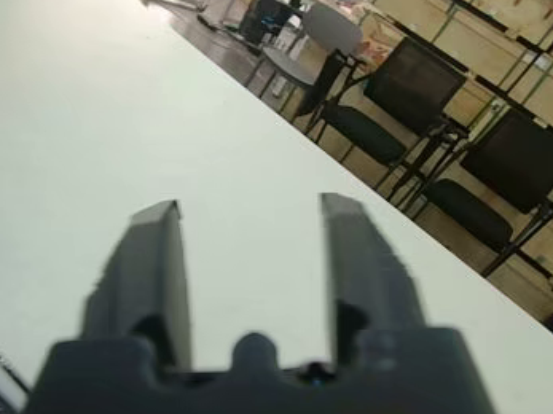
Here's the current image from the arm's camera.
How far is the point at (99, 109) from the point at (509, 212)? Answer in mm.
Looks like 2524 mm.
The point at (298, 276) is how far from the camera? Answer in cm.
Depth: 37.7 cm.
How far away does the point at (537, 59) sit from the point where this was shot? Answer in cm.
264.8 cm or so.
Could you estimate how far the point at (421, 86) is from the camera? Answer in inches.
Maybe 105.4 in.
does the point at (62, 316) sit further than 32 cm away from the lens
No.
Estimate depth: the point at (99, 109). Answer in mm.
That's 426 mm.
